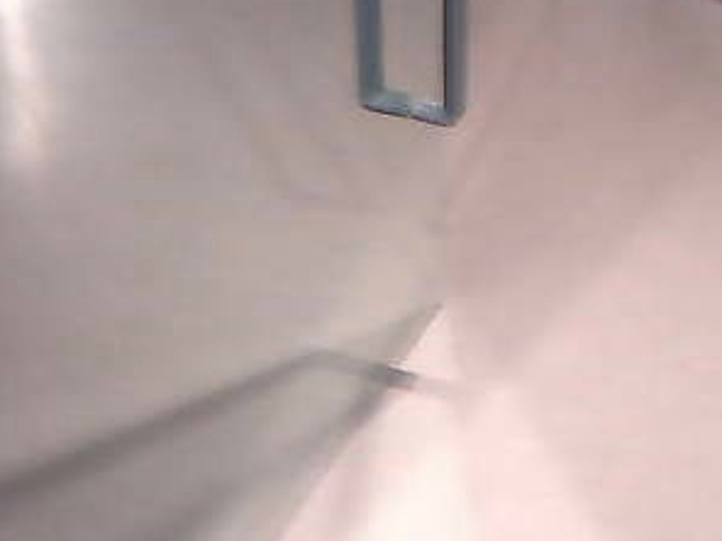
[INFO] camera distance difference the point at (654, 174) vs the floor @ (720, 444) (m): 0.61
[INFO] range to the point at (515, 378) (m): 1.60
[INFO] the point at (579, 152) z distance from camera (m): 2.16
